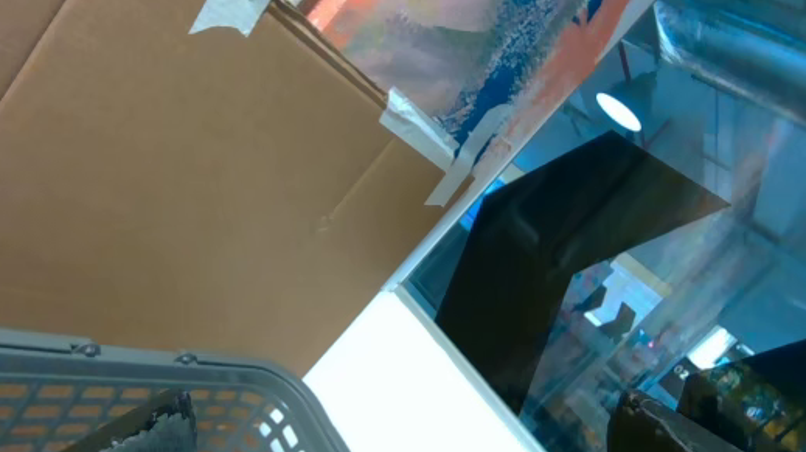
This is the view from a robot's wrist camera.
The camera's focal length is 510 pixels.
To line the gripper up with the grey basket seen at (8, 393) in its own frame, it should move 12.0 inches to the left and 8.2 inches down.
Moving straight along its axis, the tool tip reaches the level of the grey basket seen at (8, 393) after 8.9 inches.
